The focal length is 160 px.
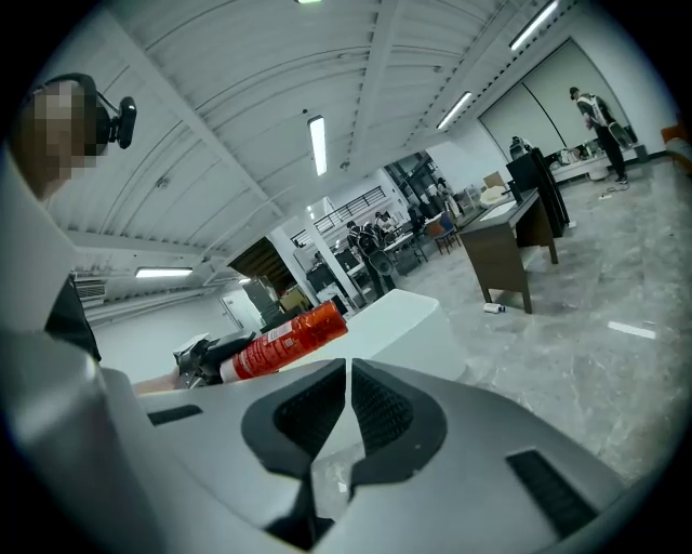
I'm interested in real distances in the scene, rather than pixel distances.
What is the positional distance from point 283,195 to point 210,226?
4.841ft

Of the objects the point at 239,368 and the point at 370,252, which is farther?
the point at 370,252

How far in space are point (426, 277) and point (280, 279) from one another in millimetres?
4018

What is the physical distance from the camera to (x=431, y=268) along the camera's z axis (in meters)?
3.000

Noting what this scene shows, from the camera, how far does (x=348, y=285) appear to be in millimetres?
3590

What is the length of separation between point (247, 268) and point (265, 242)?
0.934 meters

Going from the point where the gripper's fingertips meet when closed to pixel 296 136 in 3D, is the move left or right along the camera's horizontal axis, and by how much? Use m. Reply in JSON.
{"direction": "left", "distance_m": 0.693}

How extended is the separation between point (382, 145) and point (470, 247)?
3288 mm

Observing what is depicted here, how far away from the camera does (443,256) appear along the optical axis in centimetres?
317.4

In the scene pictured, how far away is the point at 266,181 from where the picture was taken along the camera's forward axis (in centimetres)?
224.1

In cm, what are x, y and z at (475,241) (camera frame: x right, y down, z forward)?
(97.0, -28.3, 105.4)

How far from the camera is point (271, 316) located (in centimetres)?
359.8

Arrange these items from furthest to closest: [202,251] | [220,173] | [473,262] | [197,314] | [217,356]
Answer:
[197,314] → [202,251] → [220,173] → [473,262] → [217,356]

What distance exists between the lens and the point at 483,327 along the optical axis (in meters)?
1.086

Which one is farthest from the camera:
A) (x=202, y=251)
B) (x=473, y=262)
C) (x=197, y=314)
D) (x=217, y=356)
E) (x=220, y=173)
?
(x=197, y=314)

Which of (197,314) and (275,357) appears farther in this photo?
(197,314)

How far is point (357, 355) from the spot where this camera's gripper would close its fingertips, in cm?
87.2

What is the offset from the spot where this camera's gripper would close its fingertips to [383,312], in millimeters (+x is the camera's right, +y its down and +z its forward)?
(277, 205, 1130)

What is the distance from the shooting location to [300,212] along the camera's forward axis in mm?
3411

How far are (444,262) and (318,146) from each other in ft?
9.351

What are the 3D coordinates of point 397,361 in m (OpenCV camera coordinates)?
(0.266, 0.451, 0.814)

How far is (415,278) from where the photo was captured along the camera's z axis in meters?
3.100

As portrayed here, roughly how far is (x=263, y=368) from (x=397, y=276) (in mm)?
3999

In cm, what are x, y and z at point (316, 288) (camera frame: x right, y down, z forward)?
(-76.5, 22.9, 385.3)

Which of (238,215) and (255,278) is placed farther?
(255,278)

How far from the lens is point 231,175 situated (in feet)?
5.525

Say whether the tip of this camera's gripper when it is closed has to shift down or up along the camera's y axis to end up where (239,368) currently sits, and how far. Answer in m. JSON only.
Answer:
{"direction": "down", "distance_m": 0.077}
